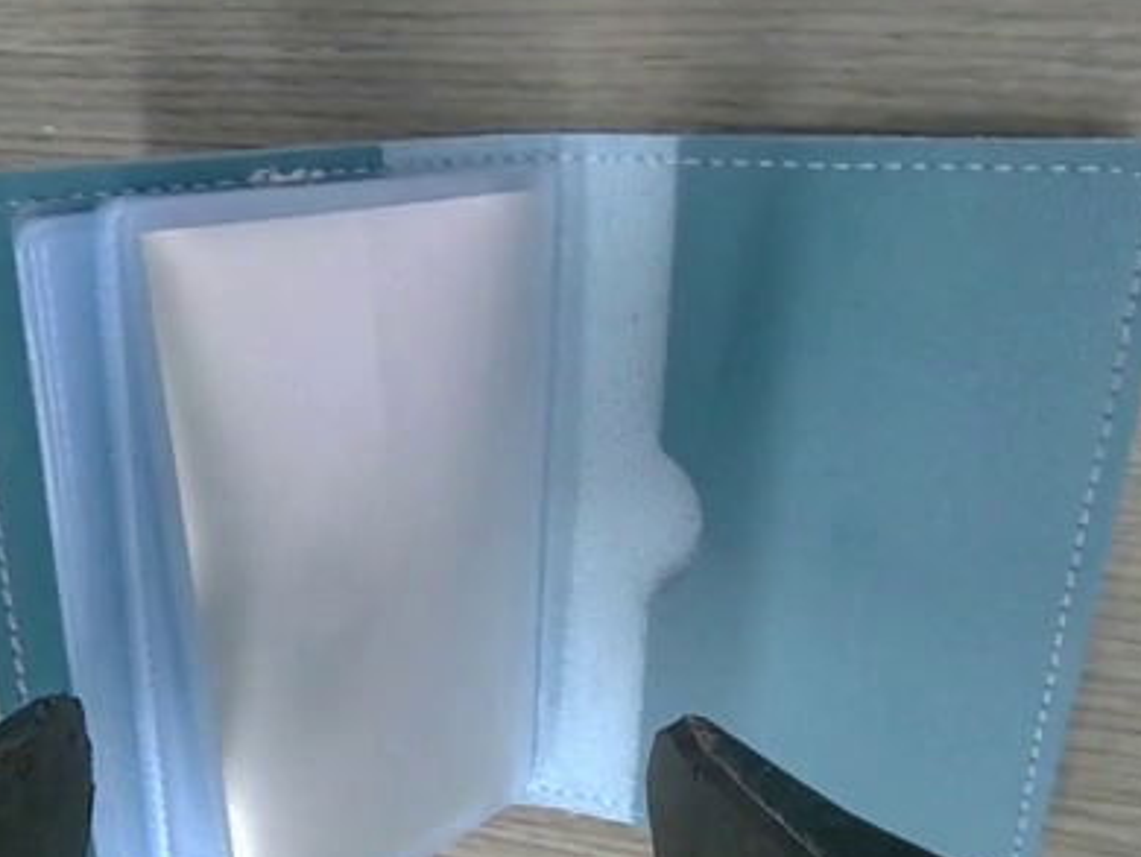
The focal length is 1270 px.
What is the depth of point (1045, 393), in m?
0.17
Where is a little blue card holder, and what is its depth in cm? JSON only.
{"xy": [501, 448], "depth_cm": 17.8}
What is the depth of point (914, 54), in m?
0.15
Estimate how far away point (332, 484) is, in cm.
15.7
